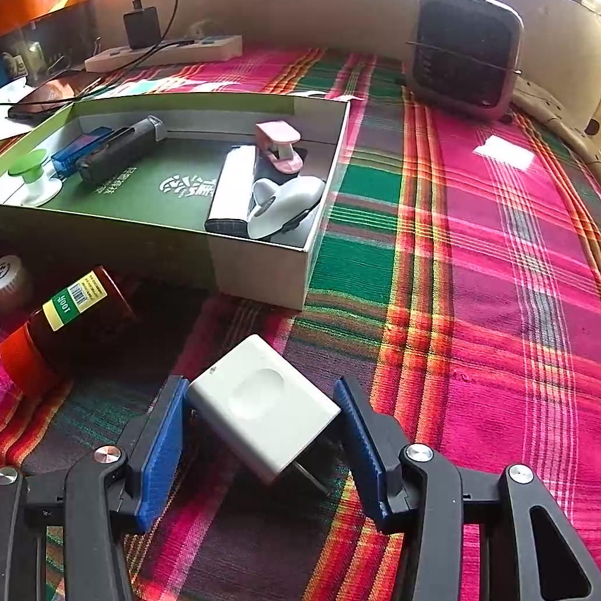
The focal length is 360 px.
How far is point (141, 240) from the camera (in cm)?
14.6
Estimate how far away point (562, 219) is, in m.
0.19
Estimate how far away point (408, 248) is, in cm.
17.2
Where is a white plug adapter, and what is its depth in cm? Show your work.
Position in the image: (261, 410)
Opposite edges: (224, 441), (295, 368)
Apparent size = sqrt((295 - 224)^2 + (441 - 368)^2) = 102 px
Actual size ≈ 3.2 cm
Depth = focal length * actual size / apparent size = 360 * 3.2 / 102 = 11.3 cm
